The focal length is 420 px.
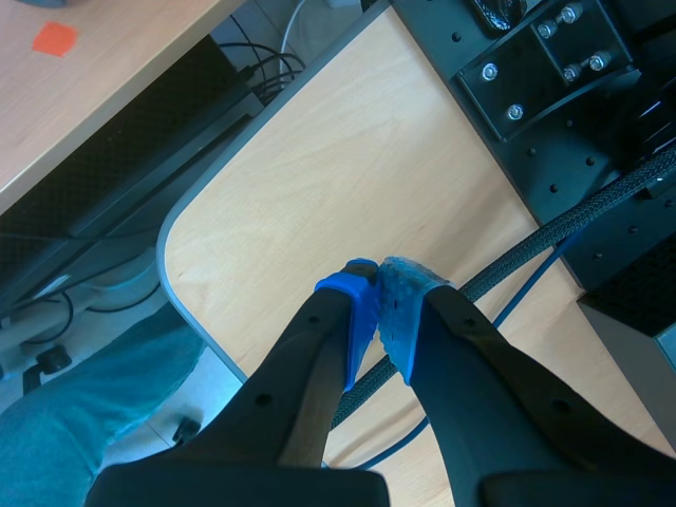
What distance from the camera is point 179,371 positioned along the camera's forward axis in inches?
27.68

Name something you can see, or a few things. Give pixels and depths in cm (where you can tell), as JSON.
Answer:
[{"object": "black braided cable", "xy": [549, 237]}, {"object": "pale wooden tabletop", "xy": [350, 170], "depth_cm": 28.6}]

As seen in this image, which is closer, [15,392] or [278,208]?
[278,208]

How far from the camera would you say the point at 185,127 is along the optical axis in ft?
1.404

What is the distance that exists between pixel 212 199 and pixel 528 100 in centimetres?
21.8

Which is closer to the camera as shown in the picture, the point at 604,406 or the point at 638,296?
the point at 638,296

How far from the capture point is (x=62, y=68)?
278 millimetres

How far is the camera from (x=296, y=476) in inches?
1.84

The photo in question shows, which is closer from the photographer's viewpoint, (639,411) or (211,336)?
(211,336)

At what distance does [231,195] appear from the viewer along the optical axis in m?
0.285

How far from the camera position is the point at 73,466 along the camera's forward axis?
55.3cm

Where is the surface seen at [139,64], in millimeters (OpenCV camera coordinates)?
(-137, -134, 280)

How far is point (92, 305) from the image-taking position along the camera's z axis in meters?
0.993

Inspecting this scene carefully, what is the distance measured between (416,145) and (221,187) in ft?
0.449

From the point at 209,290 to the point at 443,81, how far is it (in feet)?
0.712

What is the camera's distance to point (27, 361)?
959 millimetres

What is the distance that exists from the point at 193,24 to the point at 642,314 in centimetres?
34.9

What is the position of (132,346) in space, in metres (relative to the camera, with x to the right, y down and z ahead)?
(-0.344, 0.140, 0.679)
